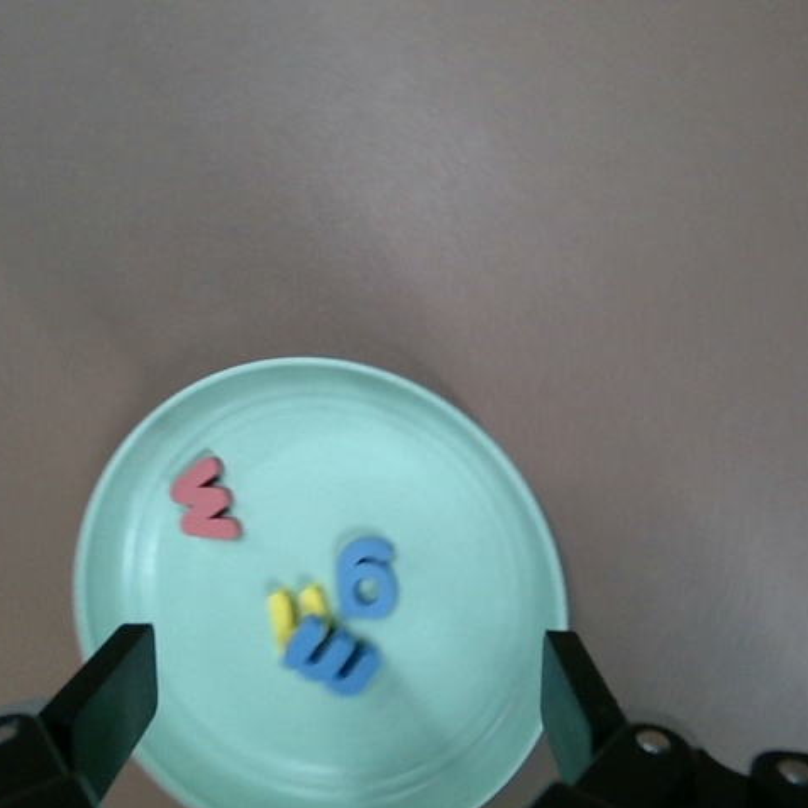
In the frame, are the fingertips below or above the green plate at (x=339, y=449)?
In the frame, the fingertips are below the green plate at (x=339, y=449).

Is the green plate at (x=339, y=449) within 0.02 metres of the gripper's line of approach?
No

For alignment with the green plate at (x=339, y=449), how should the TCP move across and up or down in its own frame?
Move 1 centimetre to the left and 4 centimetres up.

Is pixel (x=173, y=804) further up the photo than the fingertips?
No.

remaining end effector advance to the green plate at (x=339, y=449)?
Looks like 11 centimetres.

